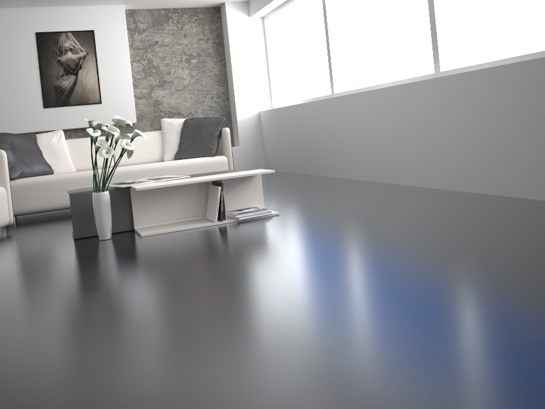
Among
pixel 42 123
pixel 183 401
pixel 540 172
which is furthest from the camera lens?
pixel 42 123

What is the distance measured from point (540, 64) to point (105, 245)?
2.86 meters

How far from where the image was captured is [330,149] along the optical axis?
6247 mm

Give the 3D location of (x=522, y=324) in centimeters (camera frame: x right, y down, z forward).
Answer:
(70, 33, 165)

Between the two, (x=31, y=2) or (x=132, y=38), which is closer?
(x=31, y=2)

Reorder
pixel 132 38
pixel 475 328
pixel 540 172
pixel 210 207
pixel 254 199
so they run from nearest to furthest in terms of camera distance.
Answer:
pixel 475 328 < pixel 540 172 < pixel 210 207 < pixel 254 199 < pixel 132 38

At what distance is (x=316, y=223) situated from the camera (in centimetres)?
355

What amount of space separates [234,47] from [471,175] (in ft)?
16.0

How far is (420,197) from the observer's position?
4.19 metres

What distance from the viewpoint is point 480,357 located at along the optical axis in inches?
57.7

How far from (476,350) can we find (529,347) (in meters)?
0.13

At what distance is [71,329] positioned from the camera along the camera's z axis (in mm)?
1977

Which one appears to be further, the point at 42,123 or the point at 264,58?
the point at 264,58

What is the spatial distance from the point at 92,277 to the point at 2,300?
40cm

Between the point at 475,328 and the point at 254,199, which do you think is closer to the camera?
the point at 475,328

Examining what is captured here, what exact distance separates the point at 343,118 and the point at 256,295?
396 centimetres

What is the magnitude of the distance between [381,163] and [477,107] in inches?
56.4

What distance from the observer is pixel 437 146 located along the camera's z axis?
175 inches

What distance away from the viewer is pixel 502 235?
2740mm

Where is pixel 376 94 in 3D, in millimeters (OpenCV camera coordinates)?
(960, -1011, 5163)

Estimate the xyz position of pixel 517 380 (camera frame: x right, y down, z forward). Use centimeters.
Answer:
(55, 39, 133)

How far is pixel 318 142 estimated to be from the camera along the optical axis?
21.3ft

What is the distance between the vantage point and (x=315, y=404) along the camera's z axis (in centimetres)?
131
